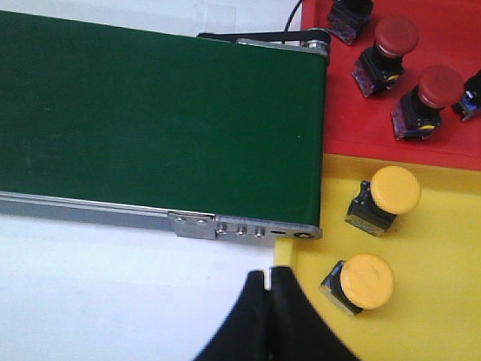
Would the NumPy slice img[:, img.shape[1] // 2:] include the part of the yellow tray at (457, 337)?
Yes

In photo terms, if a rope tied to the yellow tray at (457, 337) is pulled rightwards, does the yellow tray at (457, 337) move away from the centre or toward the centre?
Away from the centre

